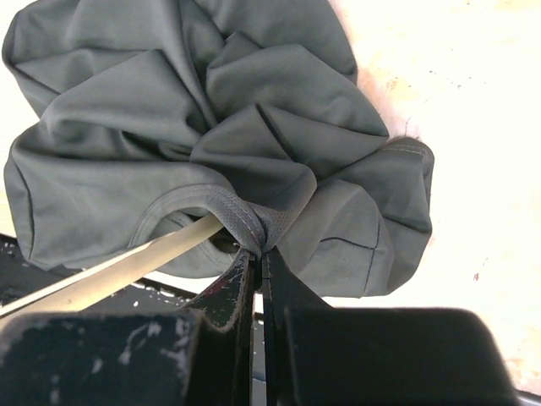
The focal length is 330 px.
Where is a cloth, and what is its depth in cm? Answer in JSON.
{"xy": [183, 110], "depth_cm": 20.7}
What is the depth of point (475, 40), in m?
0.213
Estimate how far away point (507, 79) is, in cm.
21.5
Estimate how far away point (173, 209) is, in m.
0.209
